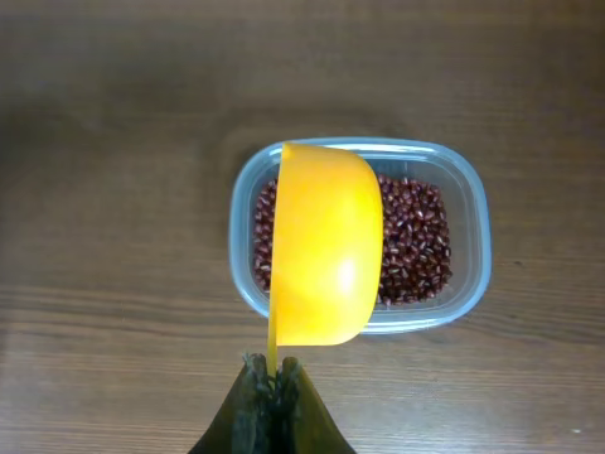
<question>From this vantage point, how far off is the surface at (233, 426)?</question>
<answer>about 0.061 m</answer>
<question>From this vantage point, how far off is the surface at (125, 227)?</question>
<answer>about 0.319 m</answer>
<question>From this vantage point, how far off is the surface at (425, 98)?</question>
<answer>about 0.355 m</answer>
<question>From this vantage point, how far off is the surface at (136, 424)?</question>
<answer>about 0.294 m</answer>
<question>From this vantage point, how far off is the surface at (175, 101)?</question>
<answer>about 0.340 m</answer>
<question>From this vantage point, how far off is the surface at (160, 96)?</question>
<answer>about 0.340 m</answer>
